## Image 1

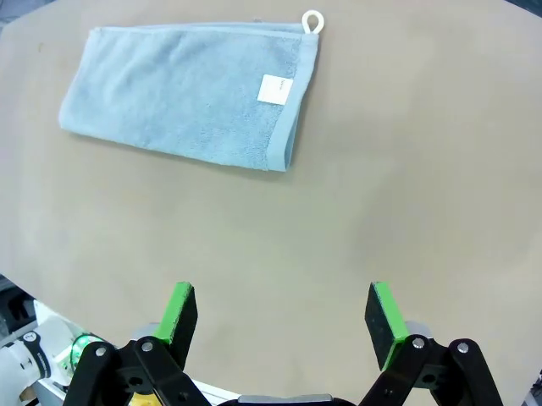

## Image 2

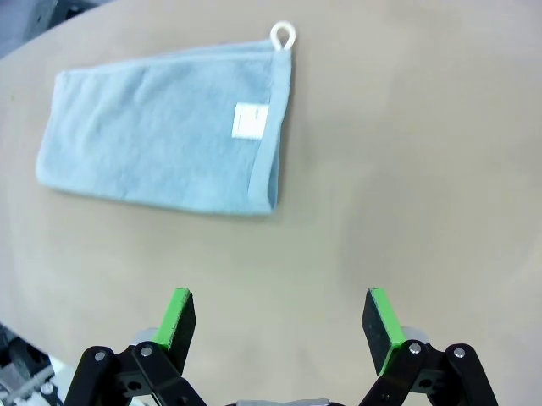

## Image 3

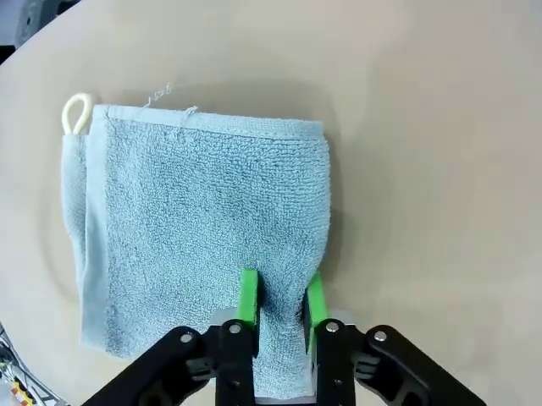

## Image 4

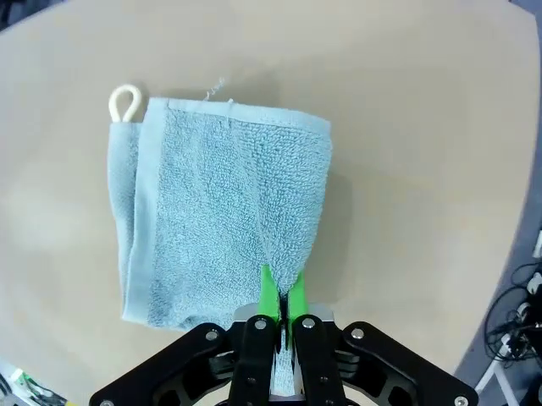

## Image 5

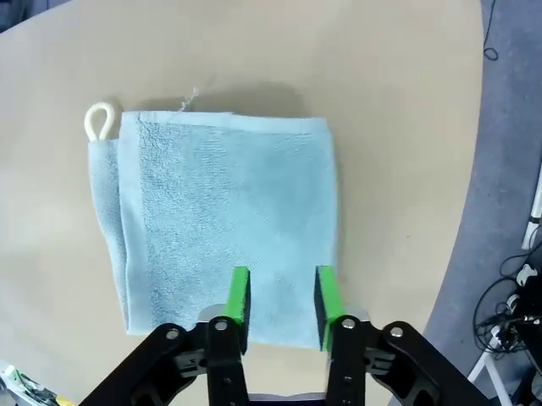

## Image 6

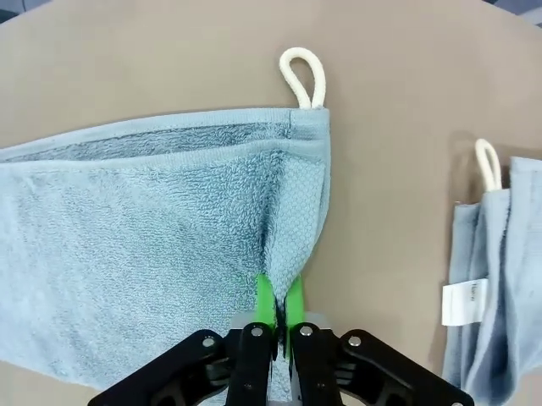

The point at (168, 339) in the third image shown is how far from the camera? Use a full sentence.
The depth of the point at (168, 339) in the third image shown is 10.0 cm.
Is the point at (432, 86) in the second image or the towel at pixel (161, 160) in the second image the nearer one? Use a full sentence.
Measured from the camera, the closer of the point at (432, 86) in the second image and the towel at pixel (161, 160) in the second image is the point at (432, 86) in the second image.
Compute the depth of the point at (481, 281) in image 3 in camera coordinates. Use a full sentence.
The point at (481, 281) in image 3 lies at roughly 13.0 cm from the camera.
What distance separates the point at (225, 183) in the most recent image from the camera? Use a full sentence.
In camera coordinates, the point at (225, 183) in the most recent image has a depth of 14.5 cm.
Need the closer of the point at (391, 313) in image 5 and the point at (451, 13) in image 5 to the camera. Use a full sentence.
Of the two, the point at (391, 313) in image 5 and the point at (451, 13) in image 5, the one nearest the camera is the point at (451, 13) in image 5.
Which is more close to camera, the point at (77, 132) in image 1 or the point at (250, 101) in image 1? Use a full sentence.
Of the point at (77, 132) in image 1 and the point at (250, 101) in image 1, the shallower in depth is the point at (250, 101) in image 1.
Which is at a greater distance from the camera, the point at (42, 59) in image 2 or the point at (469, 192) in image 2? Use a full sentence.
Depth comparison of the point at (42, 59) in image 2 and the point at (469, 192) in image 2: the farther is the point at (42, 59) in image 2.
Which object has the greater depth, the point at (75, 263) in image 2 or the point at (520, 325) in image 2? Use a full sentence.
Between the point at (520, 325) in image 2 and the point at (75, 263) in image 2, the one that lies farther from the camera is the point at (75, 263) in image 2.
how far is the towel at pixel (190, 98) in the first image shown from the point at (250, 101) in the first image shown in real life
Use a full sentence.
The vector from the point at (250, 101) in the first image shown to the towel at pixel (190, 98) in the first image shown has a length of 7.6 cm.
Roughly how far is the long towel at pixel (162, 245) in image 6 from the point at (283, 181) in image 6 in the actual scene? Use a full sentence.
The vector from the long towel at pixel (162, 245) in image 6 to the point at (283, 181) in image 6 has a length of 7.3 cm.
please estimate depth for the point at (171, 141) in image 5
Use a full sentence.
The depth of the point at (171, 141) in image 5 is 18.9 cm.
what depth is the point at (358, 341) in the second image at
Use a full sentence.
The camera is separated from the point at (358, 341) in the second image by 29.6 cm.
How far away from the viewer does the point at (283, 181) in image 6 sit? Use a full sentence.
In camera coordinates, the point at (283, 181) in image 6 has a depth of 13.9 cm.
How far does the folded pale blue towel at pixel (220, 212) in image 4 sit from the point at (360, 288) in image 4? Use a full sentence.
The real-world distance between the point at (360, 288) in image 4 and the folded pale blue towel at pixel (220, 212) in image 4 is approximately 12.9 cm.
